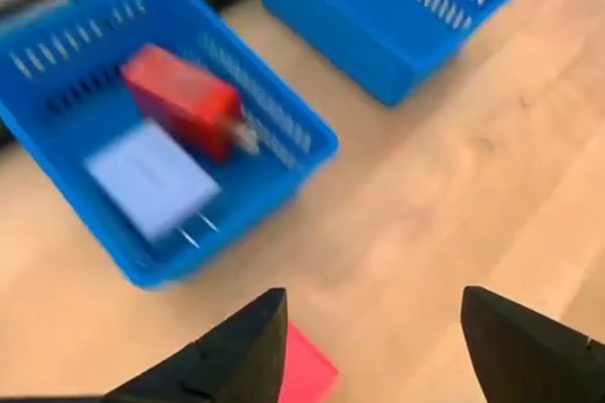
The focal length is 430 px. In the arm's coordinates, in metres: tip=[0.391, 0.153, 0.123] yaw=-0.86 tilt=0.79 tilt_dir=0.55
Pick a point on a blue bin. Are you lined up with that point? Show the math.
Blue bin: at (65, 131)
Spot straight below the gripper: (323, 355)
Offset right in the image ≈ -0.149 m
Offset up in the image ≈ 0.124 m
Image right, in the arm's axes = (cos(yaw), sin(yaw)) = (cos(-0.86), sin(-0.86)) = (0.652, -0.758)
Image up, in the arm's axes = (-sin(yaw), cos(yaw)) = (0.758, 0.652)
Move = offset right * image right + offset up * image up = -0.149 * (0.652, -0.758) + 0.124 * (0.758, 0.652) = (-0.003, 0.194) m
New position = tip + move = (0.391, 0.153) + (-0.003, 0.194) = (0.388, 0.347) m
Distance to move = sqrt((-0.003)^2 + 0.194^2) = 0.194 m
Lined up (within 0.02 m)? 0.194 >= 0.02, so no
